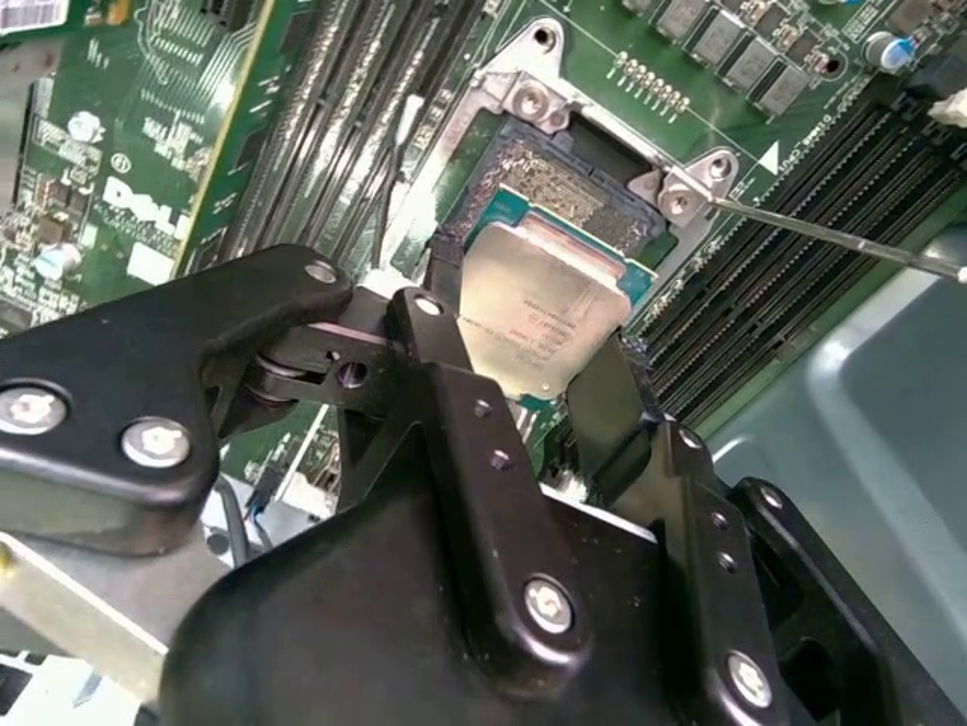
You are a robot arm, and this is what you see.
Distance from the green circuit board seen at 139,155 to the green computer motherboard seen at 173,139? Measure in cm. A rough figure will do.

Approx. 1 cm.

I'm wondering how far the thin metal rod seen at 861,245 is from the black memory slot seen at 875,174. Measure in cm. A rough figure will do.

Approx. 6 cm.

